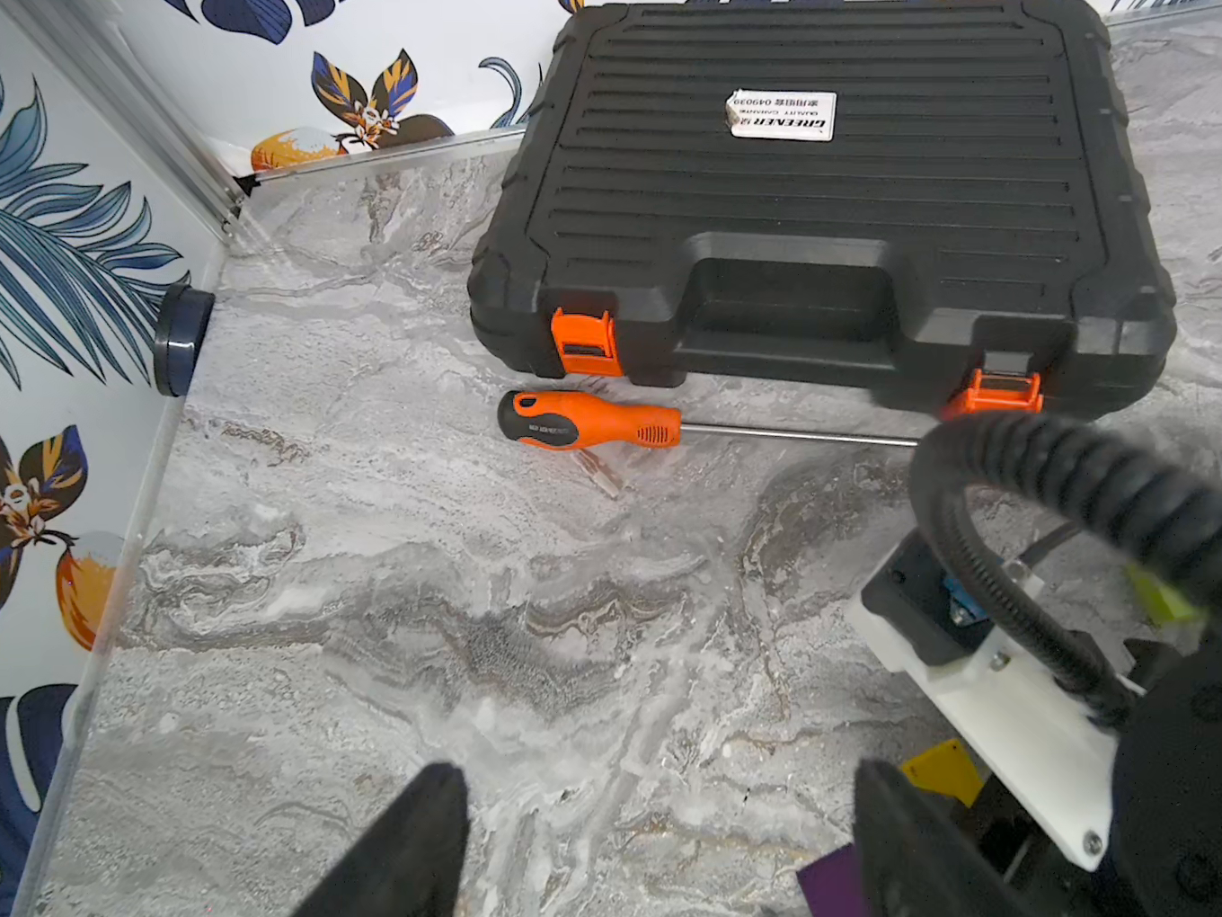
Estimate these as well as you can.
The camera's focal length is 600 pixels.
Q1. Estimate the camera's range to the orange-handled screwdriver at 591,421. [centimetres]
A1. Looks like 35.4 centimetres.

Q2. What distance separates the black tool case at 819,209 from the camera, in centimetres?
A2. About 33.5 centimetres from the camera.

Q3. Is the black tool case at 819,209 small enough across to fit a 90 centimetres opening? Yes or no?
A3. yes

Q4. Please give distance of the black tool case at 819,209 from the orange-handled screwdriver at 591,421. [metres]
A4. Close to 0.170 metres.

